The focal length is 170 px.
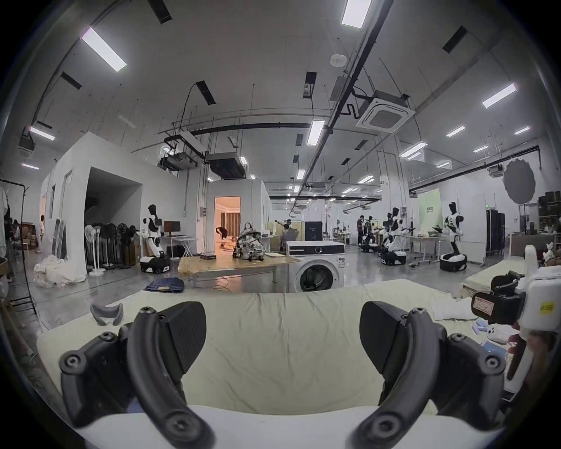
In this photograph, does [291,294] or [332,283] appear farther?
[332,283]

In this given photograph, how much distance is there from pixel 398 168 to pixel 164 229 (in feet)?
27.640

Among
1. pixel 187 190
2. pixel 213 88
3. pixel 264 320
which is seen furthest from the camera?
pixel 187 190

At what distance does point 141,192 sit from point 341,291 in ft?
17.509

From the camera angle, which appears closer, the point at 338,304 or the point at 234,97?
the point at 338,304

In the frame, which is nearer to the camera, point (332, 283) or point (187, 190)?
point (332, 283)

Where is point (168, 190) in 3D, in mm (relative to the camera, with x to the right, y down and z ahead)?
(-3879, -1199, 4844)

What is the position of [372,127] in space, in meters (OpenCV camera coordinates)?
(1.985, -2.129, 2.864)

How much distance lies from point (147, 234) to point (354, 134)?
754.9 centimetres

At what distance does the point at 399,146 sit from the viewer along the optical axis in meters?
5.046

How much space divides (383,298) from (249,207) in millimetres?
5792

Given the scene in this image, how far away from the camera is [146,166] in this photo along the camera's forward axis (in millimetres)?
3786

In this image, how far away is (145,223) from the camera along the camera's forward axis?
2867 millimetres

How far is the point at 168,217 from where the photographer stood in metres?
4.797

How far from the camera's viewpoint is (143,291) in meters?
0.798

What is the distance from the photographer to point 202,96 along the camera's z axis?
12.222ft

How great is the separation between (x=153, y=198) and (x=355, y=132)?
7585 millimetres

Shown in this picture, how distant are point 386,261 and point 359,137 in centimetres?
505.6

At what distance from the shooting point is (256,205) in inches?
245.54

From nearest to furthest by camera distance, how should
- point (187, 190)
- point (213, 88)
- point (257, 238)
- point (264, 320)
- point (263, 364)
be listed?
point (263, 364) < point (264, 320) < point (257, 238) < point (213, 88) < point (187, 190)

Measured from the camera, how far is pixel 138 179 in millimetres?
3510

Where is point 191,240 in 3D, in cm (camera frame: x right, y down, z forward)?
(-316.2, 52.2, 532.1)

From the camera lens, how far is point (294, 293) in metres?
1.055
